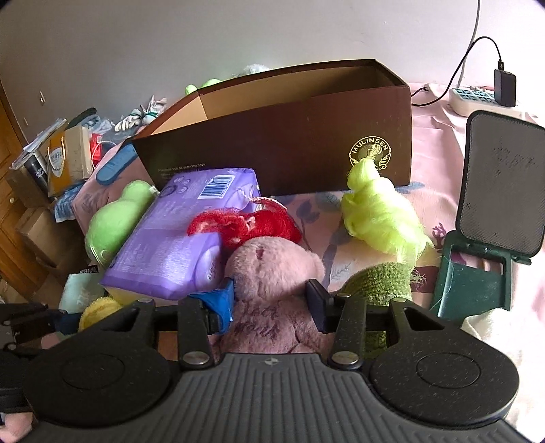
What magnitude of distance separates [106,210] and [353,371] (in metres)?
0.28

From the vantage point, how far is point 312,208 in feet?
0.87

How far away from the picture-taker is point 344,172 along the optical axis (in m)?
0.26

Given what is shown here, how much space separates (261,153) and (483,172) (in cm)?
20.0

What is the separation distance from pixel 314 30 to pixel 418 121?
0.39m

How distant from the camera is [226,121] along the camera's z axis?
226 millimetres

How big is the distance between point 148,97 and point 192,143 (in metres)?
0.80

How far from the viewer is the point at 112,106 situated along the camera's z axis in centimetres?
89.1

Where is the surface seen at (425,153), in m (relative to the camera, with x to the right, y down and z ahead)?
(0.208, -0.093, 0.292)

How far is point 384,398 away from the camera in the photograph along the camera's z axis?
0.04 meters

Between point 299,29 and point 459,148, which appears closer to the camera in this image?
point 459,148

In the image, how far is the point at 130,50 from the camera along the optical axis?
2.216ft

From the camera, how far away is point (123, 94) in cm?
82.8

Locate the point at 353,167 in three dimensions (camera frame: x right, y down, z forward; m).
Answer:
(0.083, -0.056, 0.248)

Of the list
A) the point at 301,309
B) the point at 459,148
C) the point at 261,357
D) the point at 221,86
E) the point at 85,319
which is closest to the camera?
the point at 261,357

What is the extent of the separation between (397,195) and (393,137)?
0.214 ft

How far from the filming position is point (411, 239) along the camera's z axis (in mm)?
166

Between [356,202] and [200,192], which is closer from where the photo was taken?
[356,202]

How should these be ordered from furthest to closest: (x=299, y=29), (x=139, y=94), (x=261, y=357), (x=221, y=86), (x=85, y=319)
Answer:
1. (x=139, y=94)
2. (x=299, y=29)
3. (x=221, y=86)
4. (x=85, y=319)
5. (x=261, y=357)

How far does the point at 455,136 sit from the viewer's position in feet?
0.95

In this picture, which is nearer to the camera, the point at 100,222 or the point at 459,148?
the point at 100,222

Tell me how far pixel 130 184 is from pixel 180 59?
0.63 m

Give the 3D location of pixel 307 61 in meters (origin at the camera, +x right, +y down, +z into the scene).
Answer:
(0.096, -0.436, 0.589)
